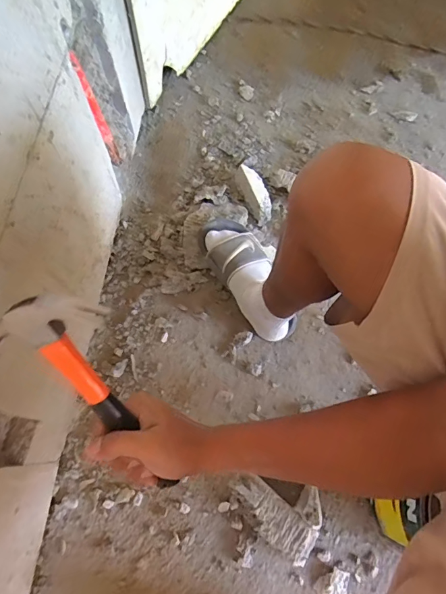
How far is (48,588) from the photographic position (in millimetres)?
629

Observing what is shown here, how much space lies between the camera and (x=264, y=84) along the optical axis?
96.3 centimetres

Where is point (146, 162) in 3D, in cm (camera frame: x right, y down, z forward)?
(-17.4, -30.5, 89.1)

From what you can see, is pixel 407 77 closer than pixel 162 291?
No

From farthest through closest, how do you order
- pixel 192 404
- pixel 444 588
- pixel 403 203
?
pixel 192 404, pixel 444 588, pixel 403 203

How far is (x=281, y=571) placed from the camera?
25.66 inches

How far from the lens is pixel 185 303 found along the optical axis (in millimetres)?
787

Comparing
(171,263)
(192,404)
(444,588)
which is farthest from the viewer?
(171,263)

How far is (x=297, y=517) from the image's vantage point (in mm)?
641

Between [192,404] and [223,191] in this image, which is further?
[223,191]

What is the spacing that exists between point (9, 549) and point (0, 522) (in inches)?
2.47

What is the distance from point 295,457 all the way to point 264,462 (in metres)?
0.028

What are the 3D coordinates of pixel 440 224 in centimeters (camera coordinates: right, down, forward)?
(17.4, -5.9, 31.8)

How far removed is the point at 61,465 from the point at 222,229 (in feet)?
1.638

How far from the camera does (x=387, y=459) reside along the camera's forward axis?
349mm

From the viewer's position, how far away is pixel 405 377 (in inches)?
16.09

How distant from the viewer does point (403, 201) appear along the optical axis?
309mm

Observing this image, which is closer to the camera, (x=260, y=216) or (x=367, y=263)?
(x=367, y=263)

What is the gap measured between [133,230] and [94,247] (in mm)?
128

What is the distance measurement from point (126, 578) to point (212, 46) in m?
1.113

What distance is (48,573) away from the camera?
0.635 metres

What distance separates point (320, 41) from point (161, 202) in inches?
26.36

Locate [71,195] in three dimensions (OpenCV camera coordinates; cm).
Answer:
(-22.6, -15.3, 59.2)
